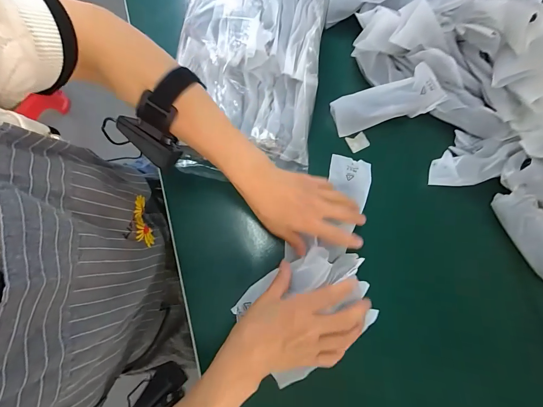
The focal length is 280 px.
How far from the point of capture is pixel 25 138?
0.205 metres

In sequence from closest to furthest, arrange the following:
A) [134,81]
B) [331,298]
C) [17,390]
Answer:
[17,390], [134,81], [331,298]

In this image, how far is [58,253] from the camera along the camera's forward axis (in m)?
0.209

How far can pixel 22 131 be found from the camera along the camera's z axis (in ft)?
0.655

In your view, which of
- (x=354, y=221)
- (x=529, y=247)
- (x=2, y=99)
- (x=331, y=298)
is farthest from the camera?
(x=529, y=247)

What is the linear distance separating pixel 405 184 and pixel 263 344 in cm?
44.2

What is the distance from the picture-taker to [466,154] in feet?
1.350

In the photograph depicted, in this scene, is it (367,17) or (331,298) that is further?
(367,17)

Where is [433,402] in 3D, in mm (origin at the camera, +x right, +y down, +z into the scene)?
(263, 323, 459)

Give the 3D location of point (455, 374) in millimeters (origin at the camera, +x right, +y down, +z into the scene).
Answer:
(313, 291, 482)

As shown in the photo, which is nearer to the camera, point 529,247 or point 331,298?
point 331,298

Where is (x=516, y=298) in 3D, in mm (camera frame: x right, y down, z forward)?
(437, 169, 505)

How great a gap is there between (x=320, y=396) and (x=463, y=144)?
0.466 metres

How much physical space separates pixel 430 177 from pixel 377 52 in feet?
0.659

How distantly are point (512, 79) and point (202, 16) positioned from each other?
411 millimetres

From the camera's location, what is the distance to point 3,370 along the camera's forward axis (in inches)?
6.64

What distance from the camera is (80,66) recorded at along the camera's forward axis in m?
0.248

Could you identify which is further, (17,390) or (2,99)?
(2,99)

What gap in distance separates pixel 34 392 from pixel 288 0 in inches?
18.85

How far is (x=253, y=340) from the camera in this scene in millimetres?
273

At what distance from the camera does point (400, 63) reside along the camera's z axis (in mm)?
432

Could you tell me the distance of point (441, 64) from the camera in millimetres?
397

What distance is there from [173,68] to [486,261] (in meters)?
0.622
